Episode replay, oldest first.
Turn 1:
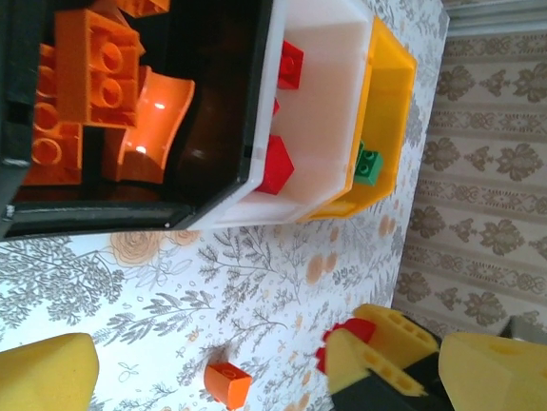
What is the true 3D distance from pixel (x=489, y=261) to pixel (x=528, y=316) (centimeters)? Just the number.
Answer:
11.2
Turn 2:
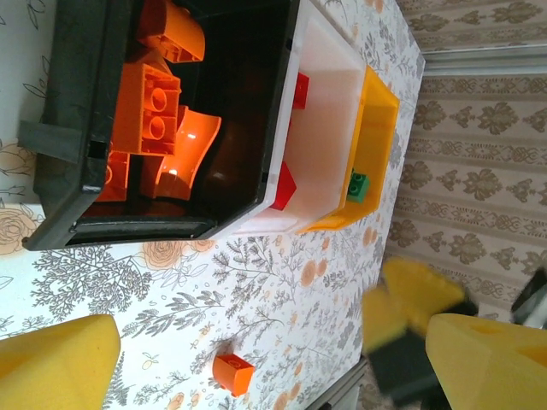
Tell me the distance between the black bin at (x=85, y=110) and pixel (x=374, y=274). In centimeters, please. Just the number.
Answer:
70.1
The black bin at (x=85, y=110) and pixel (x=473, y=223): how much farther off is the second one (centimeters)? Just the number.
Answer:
57.4
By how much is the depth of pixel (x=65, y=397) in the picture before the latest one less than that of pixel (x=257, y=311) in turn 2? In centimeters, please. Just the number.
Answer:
31.3
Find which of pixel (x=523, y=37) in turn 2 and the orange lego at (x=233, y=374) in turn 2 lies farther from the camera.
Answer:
pixel (x=523, y=37) in turn 2
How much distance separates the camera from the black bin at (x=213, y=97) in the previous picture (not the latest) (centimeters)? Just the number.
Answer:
22.3
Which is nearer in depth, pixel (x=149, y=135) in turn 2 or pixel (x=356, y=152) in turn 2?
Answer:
pixel (x=149, y=135) in turn 2
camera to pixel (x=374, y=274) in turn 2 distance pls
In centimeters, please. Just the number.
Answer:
73.9
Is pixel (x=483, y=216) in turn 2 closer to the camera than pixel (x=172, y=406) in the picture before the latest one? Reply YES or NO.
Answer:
NO
